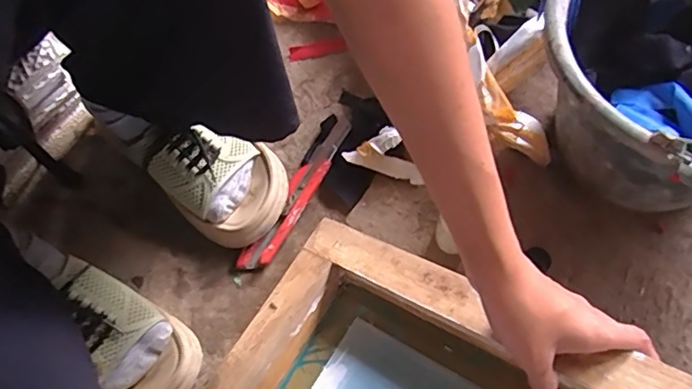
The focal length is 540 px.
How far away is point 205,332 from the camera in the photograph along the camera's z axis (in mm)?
495

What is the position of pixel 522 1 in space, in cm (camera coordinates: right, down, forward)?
(18.8, -20.5, 57.4)

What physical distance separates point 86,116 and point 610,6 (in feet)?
1.753

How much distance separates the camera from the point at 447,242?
501mm

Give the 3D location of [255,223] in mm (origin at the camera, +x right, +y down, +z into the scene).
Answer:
(-84, 27, 503)

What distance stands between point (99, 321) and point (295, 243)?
0.184 metres

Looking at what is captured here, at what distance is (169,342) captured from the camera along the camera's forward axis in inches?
18.08

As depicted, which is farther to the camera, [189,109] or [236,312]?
[236,312]

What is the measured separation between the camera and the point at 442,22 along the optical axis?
259 millimetres

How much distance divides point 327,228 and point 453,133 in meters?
0.222

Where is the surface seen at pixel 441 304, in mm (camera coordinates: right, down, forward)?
(72, 83, 406)

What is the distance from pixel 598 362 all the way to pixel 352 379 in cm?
18.7

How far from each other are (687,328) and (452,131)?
13.51 inches

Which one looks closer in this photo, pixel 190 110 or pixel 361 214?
pixel 190 110

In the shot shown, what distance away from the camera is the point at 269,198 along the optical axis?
0.508 metres

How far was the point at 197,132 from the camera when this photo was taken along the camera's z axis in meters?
0.503

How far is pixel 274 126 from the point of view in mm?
415

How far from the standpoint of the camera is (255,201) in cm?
50.6

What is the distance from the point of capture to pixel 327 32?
2.041 feet

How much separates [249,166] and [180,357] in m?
0.185

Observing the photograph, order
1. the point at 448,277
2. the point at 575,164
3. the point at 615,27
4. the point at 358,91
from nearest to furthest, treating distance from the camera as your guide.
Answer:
the point at 448,277
the point at 615,27
the point at 575,164
the point at 358,91

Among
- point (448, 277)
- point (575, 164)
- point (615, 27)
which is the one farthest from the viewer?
point (575, 164)

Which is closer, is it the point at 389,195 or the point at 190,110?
the point at 190,110
